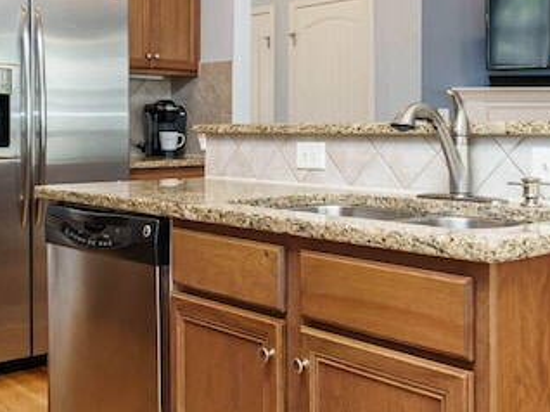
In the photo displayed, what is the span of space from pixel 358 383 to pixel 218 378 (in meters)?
0.42

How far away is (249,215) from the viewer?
1640 mm

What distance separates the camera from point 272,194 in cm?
208

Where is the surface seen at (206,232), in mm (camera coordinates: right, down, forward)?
(-151, 58, 1794)

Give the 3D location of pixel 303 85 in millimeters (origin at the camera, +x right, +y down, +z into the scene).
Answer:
(226, -946, 6281)

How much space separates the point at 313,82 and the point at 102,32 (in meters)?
2.76

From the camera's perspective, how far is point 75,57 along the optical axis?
3582 millimetres

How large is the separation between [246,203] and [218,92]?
2.59 metres

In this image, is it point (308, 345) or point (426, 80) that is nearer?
point (308, 345)

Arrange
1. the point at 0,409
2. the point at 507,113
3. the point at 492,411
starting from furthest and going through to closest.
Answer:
the point at 507,113, the point at 0,409, the point at 492,411

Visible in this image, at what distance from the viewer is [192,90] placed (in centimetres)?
461

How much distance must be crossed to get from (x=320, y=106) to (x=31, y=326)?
3224mm

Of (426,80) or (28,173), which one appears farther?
(426,80)

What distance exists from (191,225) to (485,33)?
4.61 metres

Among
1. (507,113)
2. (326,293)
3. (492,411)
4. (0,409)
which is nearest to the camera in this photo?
(492,411)

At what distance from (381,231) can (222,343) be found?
56 cm

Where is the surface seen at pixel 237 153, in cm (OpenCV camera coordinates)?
(-12, -18, 267)

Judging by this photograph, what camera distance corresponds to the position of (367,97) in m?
5.79

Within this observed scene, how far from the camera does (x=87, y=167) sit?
3652 mm

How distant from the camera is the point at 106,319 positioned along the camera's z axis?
2085mm

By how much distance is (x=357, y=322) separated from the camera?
145cm

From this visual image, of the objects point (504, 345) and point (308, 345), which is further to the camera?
point (308, 345)

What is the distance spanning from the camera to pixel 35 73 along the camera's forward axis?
136 inches
